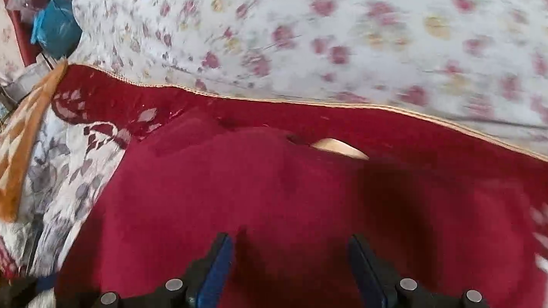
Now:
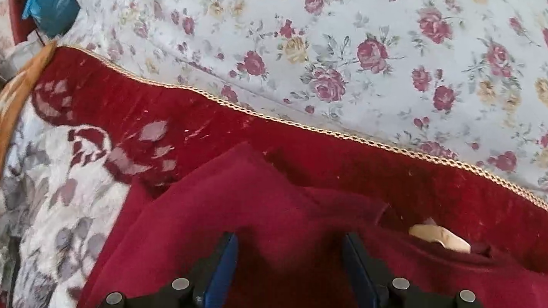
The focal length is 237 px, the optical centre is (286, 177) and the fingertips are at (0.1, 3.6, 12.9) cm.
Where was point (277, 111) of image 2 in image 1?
[232, 92]
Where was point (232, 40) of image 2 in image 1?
[196, 46]
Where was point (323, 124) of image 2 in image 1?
[262, 94]
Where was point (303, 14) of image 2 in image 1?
[236, 20]
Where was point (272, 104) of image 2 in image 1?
[227, 86]
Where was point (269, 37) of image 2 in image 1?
[218, 40]
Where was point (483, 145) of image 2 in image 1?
[388, 85]
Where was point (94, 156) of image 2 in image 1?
[105, 141]
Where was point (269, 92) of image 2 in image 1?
[224, 78]
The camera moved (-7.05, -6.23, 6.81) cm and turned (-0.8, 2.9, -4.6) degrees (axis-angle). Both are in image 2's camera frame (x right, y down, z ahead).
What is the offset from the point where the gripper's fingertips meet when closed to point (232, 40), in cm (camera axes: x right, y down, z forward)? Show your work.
Same point in image 1: (196, 46)
Lens distortion: too large to triangulate
Depth ≈ 19.9 cm
Right of the camera ≈ -5.2 cm
Down from the camera ≈ -13.4 cm
From the fingertips = (right, down, depth) − fingertips = (-5.2, -13.4, 19.9) − (0.1, 3.6, 12.9) = (-5.3, -17.0, 7.0) cm
Between the fingers? no
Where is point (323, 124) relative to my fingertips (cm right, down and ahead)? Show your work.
Same point in image 1: (262, 94)
Lens distortion: small
Corrected for the turn = (262, 94) rotated by (0.8, -2.9, 4.6) degrees = (257, 88)
Parallax in x = 257 − 323 = -66 px
Pixels from centre = 257 − 286 = -29 px
Depth = (focal length × move right − pixels from centre × move ahead) ÷ parallax = (237 × (-7.05) − (-29) × 6.81) ÷ (-66) = (-1670.85 − (-197.49)) ÷ (-66) = -1473.36 ÷ (-66) = 22.3 cm
Right of the camera ≈ 3.7 cm
Down from the camera ≈ -5.2 cm
From the fingertips = (right, down, depth) − fingertips = (3.7, -5.2, 22.3) − (0.1, 3.6, 12.9) = (3.6, -8.8, 9.4) cm
Between the fingers? no
